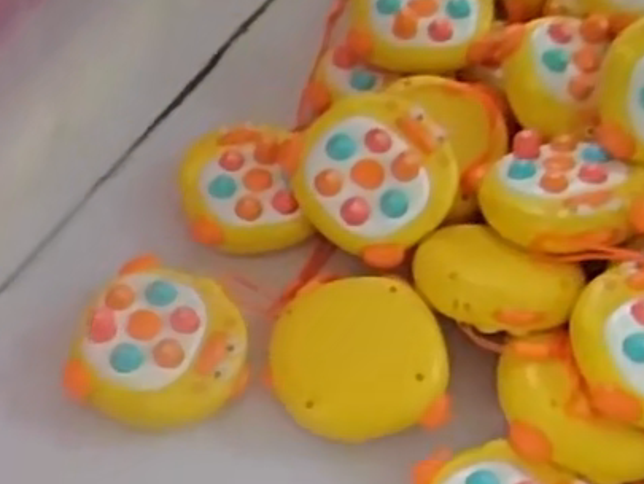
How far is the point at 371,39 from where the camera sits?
607mm

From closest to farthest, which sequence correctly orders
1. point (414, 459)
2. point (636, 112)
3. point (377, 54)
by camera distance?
1. point (414, 459)
2. point (636, 112)
3. point (377, 54)

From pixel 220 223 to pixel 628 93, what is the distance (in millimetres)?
225

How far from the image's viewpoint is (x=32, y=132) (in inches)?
22.26

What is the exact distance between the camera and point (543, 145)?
56.8 centimetres

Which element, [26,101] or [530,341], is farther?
[26,101]

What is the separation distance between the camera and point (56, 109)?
581 mm

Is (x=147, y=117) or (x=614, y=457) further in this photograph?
(x=147, y=117)

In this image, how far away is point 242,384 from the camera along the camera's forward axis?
48.9 centimetres

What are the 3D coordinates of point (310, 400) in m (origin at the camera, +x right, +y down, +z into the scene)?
(-0.005, 0.076, 0.483)

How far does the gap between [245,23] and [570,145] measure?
0.242 m

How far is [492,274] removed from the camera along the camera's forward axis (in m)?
0.517

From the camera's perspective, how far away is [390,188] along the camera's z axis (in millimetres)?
535

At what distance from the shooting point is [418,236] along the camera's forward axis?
536mm

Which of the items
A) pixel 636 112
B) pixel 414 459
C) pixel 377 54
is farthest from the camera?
pixel 377 54

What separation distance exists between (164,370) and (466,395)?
14.8 cm

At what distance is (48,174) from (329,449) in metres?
0.224

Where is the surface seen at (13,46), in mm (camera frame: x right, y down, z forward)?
(-194, -123, 618)

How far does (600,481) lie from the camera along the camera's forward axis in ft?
1.578

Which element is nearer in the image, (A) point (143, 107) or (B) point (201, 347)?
(B) point (201, 347)

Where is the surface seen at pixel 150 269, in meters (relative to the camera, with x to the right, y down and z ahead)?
(-0.089, 0.014, 0.514)

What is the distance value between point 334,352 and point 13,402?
0.164 metres

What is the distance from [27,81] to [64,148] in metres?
0.060
